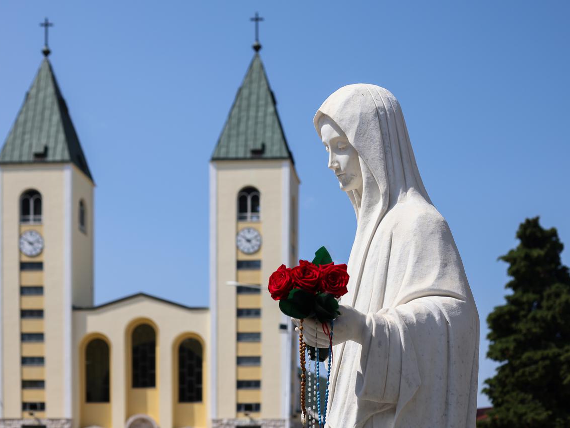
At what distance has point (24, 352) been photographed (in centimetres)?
5396

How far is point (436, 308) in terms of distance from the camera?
3.75 metres

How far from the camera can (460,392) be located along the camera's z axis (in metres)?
3.80

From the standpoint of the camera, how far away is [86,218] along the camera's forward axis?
2384 inches

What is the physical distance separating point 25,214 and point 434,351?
5433 cm

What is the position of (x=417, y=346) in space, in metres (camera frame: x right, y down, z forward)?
(0.48, 0.48, 3.70)

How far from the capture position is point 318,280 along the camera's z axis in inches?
137

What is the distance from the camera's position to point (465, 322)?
3813 mm

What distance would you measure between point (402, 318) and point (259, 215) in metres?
51.4

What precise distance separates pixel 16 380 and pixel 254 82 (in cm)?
2100

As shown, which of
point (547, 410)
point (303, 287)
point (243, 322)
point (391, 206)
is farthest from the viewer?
point (243, 322)

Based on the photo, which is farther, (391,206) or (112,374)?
(112,374)

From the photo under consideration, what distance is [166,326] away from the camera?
5570 cm

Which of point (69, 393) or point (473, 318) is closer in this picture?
point (473, 318)

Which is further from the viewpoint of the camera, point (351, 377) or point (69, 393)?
point (69, 393)

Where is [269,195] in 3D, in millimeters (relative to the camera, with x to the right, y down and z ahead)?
(-815, -978, 55060)

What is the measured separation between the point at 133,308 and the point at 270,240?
870 centimetres

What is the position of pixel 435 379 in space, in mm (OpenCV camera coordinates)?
(553, 607, 3740)

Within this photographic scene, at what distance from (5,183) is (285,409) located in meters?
19.7

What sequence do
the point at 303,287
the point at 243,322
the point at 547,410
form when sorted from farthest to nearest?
the point at 243,322 → the point at 547,410 → the point at 303,287

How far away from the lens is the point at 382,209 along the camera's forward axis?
406 centimetres

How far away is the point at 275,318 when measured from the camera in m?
53.5

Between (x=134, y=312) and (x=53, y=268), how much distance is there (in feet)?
16.5
